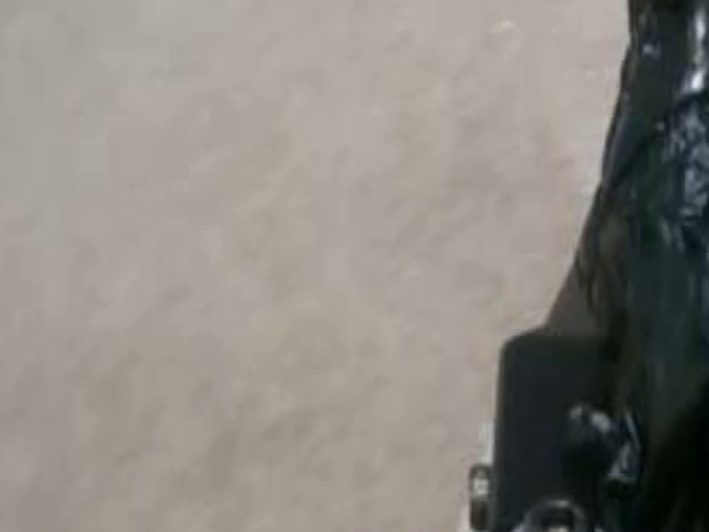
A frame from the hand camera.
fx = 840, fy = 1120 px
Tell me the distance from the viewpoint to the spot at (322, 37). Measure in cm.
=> 71.8 centimeters.
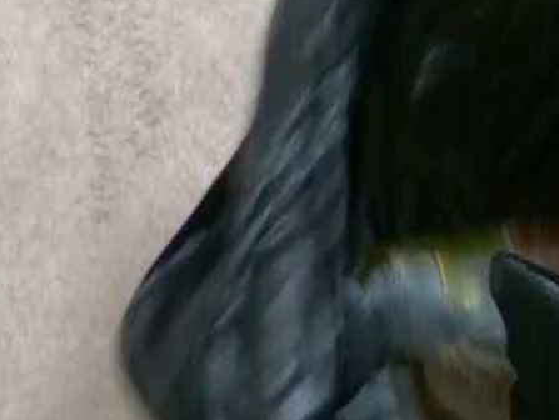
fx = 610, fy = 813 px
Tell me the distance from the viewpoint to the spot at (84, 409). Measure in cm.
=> 36.9 centimeters.
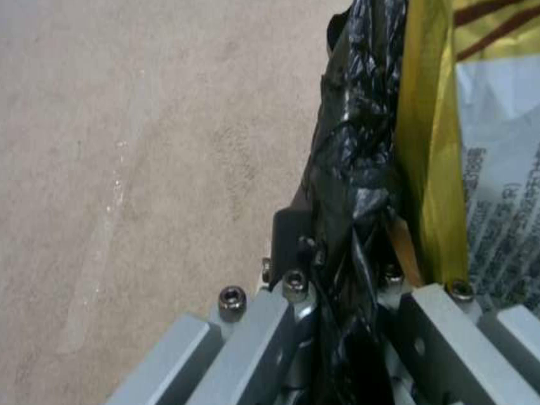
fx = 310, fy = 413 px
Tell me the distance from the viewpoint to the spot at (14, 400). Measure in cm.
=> 48.6 centimeters.
